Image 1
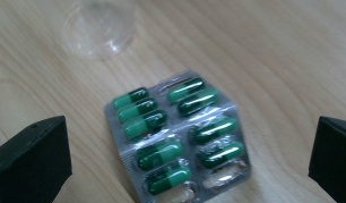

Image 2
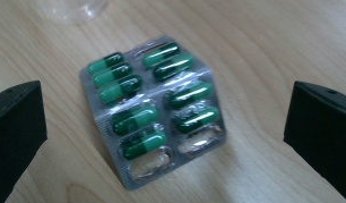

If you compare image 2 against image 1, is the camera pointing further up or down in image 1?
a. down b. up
b
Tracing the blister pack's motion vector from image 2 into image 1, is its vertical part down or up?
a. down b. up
a
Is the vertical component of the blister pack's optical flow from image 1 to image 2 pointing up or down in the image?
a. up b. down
a
